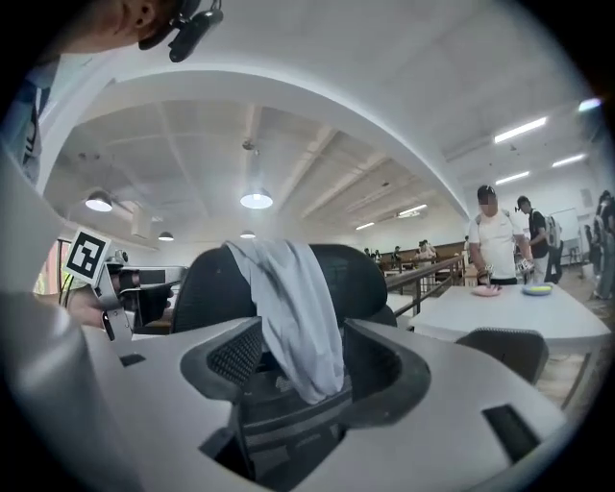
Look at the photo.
the spot at pixel (429, 166) z distance from camera: 4.4 feet
depth to the spot at pixel (301, 193): 16.7 feet
the spot at pixel (308, 148) camera range: 9.8 feet
measured distance the spot at pixel (306, 126) to the spot at pixel (278, 196): 9.6 feet
